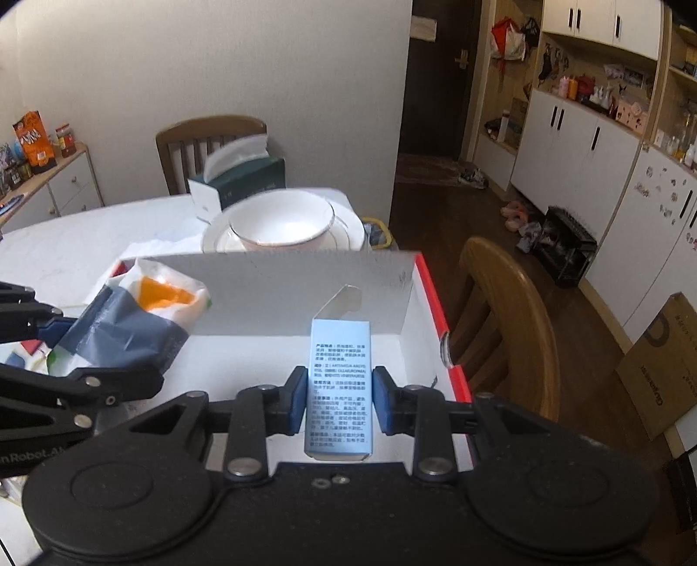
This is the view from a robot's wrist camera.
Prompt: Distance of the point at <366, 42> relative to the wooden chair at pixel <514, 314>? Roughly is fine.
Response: Roughly 1.04 meters.

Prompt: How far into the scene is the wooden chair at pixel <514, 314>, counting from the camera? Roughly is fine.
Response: Roughly 0.37 meters.

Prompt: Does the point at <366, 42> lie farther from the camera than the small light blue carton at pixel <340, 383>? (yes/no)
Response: Yes.

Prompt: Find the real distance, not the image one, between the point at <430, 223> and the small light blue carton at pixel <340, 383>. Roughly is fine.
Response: Roughly 1.96 meters.

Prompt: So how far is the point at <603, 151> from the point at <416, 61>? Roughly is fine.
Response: Roughly 1.69 meters.

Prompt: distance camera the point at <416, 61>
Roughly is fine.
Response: Roughly 2.11 meters.

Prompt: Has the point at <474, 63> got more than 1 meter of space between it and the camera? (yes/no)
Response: Yes.

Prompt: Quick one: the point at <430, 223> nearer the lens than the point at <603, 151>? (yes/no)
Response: No.

